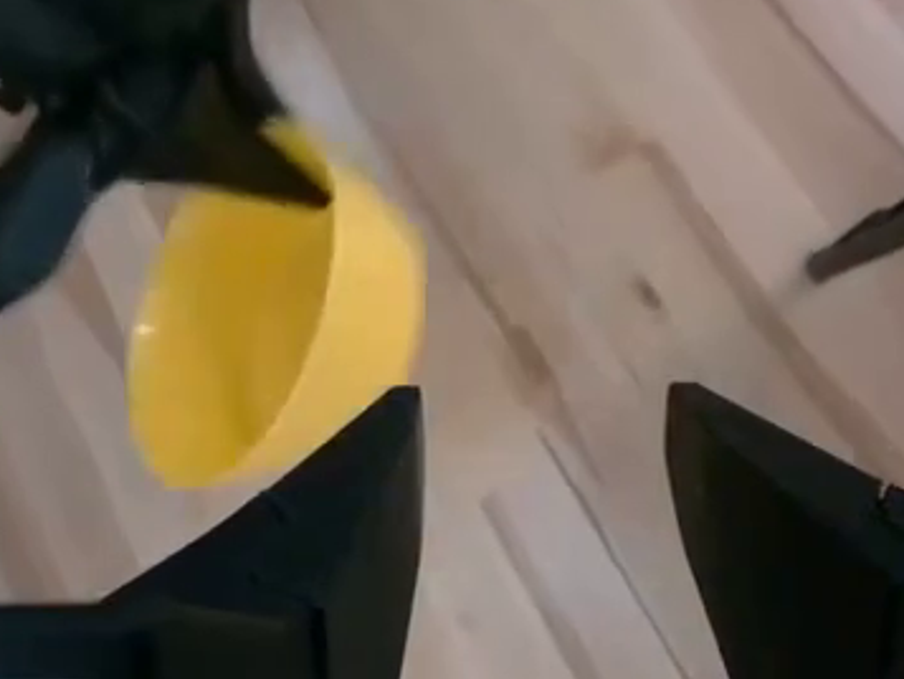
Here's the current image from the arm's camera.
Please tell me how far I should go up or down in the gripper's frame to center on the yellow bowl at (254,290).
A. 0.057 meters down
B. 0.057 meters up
A
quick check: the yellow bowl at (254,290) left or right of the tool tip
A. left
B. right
A
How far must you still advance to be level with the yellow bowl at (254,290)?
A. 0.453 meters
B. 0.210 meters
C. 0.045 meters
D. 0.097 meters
B
